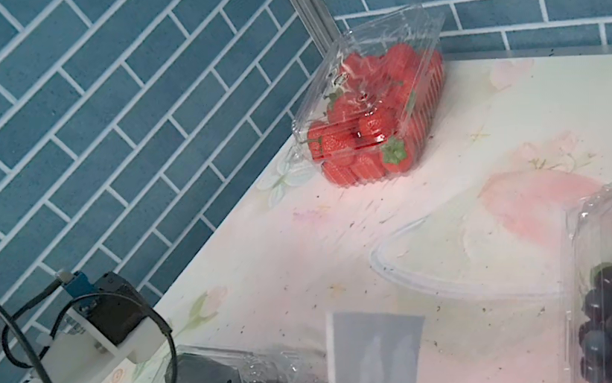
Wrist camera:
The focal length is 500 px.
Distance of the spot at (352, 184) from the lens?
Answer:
About 61.3cm.
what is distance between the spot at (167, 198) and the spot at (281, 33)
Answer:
I'd say 29.7cm.
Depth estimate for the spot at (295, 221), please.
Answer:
Roughly 64.4cm from the viewpoint.
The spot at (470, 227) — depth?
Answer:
It's roughly 47.0cm from the lens.
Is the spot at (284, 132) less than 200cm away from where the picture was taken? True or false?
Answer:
True.
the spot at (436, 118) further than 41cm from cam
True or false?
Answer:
True.
